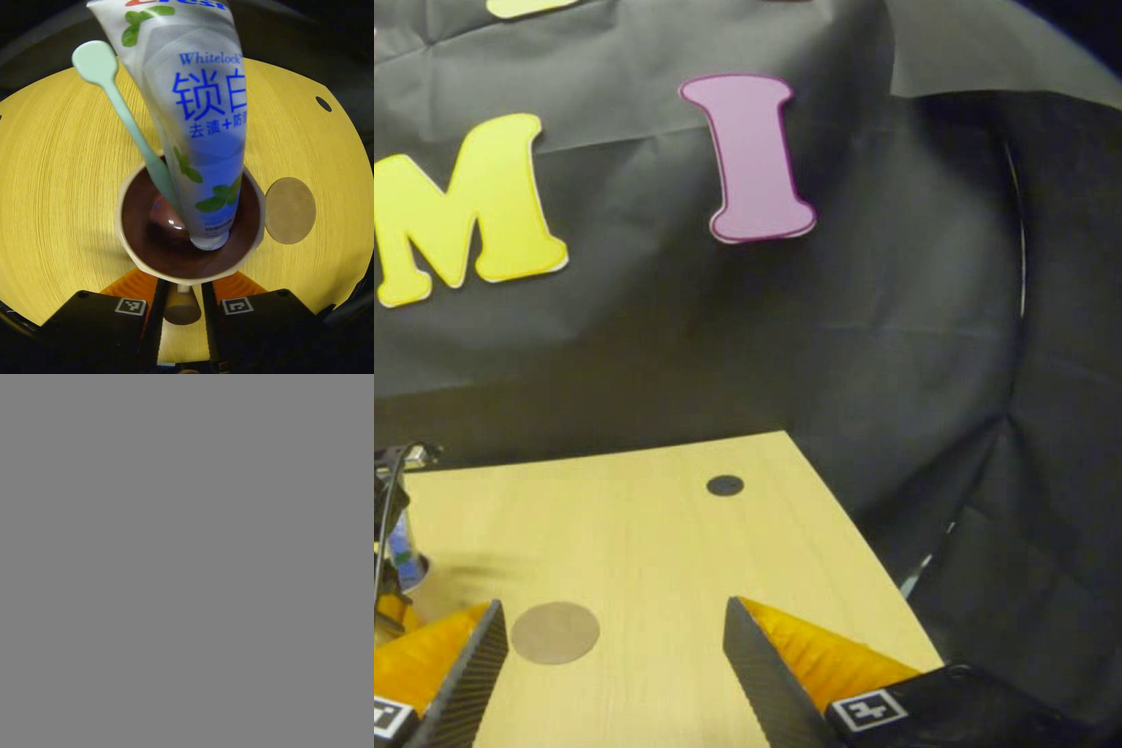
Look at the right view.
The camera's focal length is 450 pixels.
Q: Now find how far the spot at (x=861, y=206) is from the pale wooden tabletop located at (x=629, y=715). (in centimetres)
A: 81.7 centimetres
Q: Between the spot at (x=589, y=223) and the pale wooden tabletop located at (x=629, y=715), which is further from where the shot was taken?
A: The spot at (x=589, y=223)
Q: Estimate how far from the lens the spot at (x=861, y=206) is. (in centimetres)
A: 66.2 centimetres
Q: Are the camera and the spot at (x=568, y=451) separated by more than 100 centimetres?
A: No
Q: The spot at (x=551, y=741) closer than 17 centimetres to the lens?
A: No
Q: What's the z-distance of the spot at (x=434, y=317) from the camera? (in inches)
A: 22.7 inches
